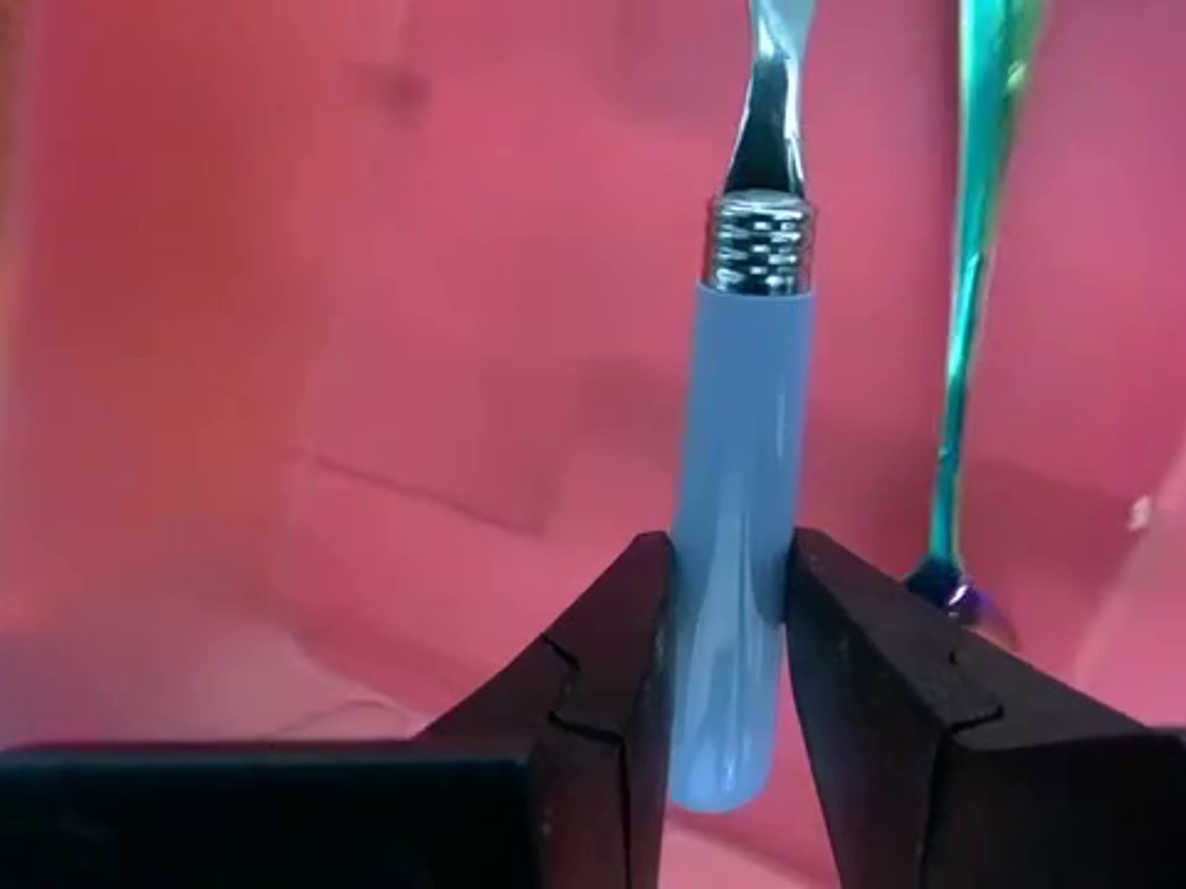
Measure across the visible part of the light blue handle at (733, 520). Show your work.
True size: about 6.7 cm
Edge pixels: (706, 811), (755, 297)
Size in pixels = sqrt((755 - 706)^2 + (811 - 297)^2) = 516 px
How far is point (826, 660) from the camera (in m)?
0.086
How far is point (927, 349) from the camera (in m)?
0.154
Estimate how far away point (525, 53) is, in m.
0.160
